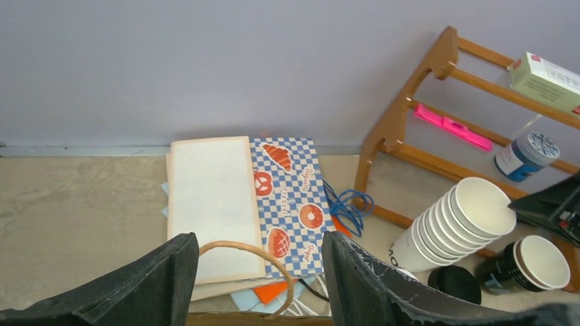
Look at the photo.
Prompt: Ignoring the half of the frame that the black lid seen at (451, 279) is in, which half remains to look at, left or right?
Response: left

Prompt: If the camera swivels sideways, in which direction, left or right, is the black lid lost before it is ever centred?
Response: left

